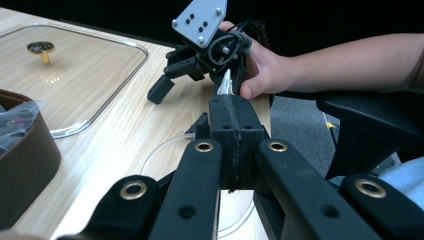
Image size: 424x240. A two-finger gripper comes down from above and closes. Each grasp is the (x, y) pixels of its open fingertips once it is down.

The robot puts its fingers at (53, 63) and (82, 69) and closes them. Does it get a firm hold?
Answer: No

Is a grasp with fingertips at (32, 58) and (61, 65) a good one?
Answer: Yes

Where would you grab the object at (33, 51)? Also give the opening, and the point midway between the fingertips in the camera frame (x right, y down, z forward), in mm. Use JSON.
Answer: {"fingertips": [[24, 64], [66, 58]], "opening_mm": 54, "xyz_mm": [-251, -89, 327]}

